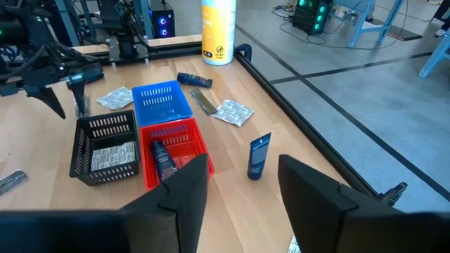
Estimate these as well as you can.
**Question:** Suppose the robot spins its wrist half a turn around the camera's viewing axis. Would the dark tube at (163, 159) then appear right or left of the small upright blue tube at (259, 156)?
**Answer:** right

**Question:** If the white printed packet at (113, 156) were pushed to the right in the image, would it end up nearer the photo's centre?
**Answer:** yes

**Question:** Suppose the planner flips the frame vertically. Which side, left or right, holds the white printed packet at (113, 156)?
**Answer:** left

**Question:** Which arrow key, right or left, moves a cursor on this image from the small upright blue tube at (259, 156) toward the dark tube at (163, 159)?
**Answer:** left

